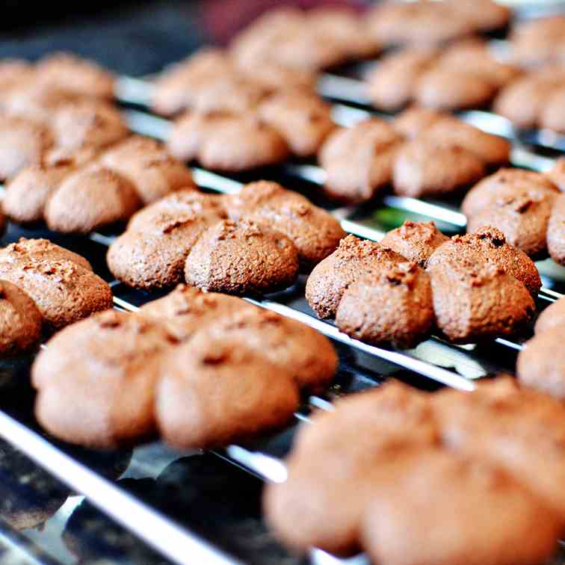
The estimated depth of the chocolate cookie at (169, 375) from the camera is 19.1 centimeters.
The estimated depth of the point at (274, 419) from the camera is 19.1 centimeters.
The estimated depth of the point at (461, 353) from the camera is 22.4 centimeters.
The estimated depth of the point at (140, 415) from the camera is 19.0 centimeters.
The estimated depth of the point at (209, 466) from the camera is 20.3 centimeters.
Between the chocolate cookie at (169, 375) and the point at (140, 415), the distance is 0.7 centimeters.
